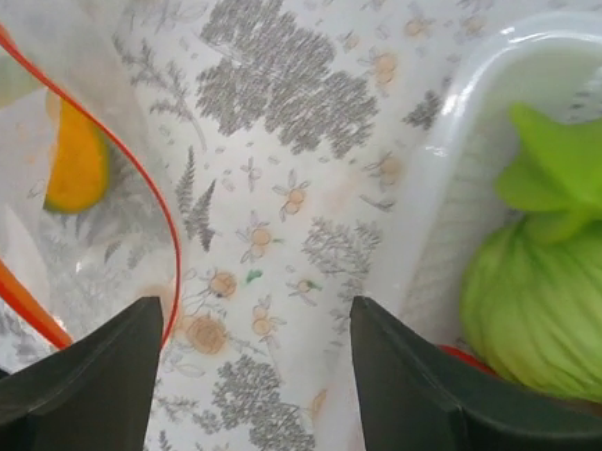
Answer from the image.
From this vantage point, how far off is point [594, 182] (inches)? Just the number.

7.5

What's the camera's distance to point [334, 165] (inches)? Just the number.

13.5

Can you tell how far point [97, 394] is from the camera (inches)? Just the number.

3.5

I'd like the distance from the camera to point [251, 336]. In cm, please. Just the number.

37.0

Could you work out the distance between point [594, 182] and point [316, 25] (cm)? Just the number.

20.3

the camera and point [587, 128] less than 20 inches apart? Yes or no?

Yes

